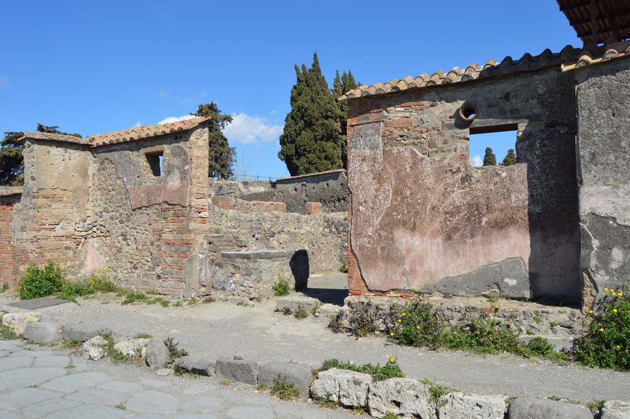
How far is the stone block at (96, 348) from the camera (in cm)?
535.2
